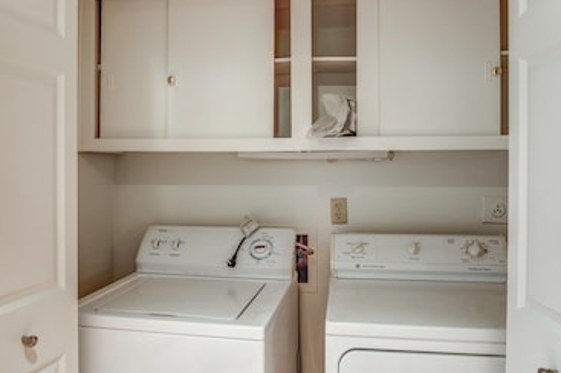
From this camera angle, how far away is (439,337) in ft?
4.76

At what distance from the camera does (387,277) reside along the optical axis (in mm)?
1982

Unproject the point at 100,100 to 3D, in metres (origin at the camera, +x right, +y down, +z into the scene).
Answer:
(-0.85, -0.41, 2.03)

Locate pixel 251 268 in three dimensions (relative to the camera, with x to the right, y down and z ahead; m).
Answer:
(-0.13, 0.37, 2.05)

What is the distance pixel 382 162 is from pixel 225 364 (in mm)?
1153

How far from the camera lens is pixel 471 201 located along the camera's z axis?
2066 millimetres

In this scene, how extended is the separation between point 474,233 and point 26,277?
1816 mm

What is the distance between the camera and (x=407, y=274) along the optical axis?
1.97m

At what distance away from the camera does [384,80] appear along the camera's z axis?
1.78 m

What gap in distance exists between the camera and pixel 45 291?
1356 millimetres

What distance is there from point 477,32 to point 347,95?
1.87 ft

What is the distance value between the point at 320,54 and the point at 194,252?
109 centimetres

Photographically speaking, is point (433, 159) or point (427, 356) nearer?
point (427, 356)

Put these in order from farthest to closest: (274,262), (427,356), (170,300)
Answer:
1. (274,262)
2. (170,300)
3. (427,356)

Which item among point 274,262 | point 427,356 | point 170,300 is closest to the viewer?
point 427,356

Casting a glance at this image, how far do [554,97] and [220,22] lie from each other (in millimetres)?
1341

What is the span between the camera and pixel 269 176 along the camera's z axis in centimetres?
219

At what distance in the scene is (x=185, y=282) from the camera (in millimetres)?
1998

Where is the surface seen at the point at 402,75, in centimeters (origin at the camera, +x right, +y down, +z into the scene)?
(51, -46, 177)

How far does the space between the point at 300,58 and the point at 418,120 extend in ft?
1.80

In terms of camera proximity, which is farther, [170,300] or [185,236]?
[185,236]

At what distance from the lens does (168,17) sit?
191 cm

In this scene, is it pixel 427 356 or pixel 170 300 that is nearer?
pixel 427 356
